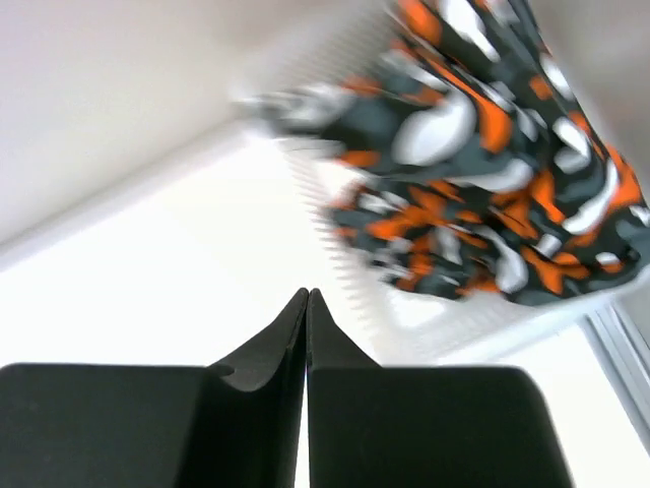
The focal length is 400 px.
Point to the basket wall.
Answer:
(351, 265)

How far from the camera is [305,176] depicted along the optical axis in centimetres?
52.8

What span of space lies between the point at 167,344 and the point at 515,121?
482mm

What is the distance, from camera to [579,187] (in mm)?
268

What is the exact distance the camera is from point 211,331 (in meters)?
0.520

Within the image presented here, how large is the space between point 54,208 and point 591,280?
2.018 feet

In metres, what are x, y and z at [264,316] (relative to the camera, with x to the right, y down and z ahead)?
(-0.077, 0.085, 0.508)

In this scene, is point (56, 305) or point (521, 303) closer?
point (521, 303)

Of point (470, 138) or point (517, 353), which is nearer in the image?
point (470, 138)

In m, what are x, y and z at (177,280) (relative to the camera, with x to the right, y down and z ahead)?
(-0.203, 0.041, 0.545)

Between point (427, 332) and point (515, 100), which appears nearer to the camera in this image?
point (515, 100)

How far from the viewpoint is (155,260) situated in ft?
1.830

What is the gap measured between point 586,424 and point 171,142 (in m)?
0.564

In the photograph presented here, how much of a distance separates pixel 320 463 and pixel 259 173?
53.7 cm

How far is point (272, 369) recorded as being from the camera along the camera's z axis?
0.244ft

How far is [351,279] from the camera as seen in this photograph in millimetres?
490

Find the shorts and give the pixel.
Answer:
[478, 193]

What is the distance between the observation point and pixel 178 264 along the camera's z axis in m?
0.549

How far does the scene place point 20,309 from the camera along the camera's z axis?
597mm
